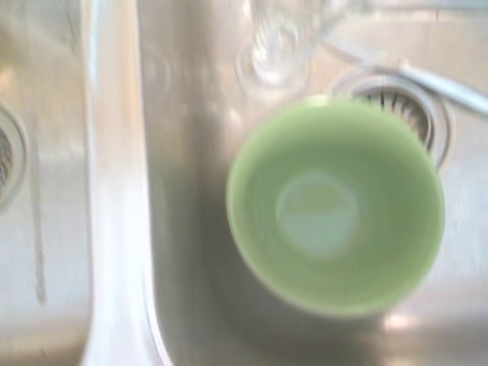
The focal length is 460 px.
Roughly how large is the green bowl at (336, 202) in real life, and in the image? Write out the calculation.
Real span: about 15.3 cm
Edge pixels: (226, 207), (443, 207)
Span in the image = 443 - 226 = 217 px
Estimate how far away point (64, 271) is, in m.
0.399
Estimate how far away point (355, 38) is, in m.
0.421
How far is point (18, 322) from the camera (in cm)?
39.4
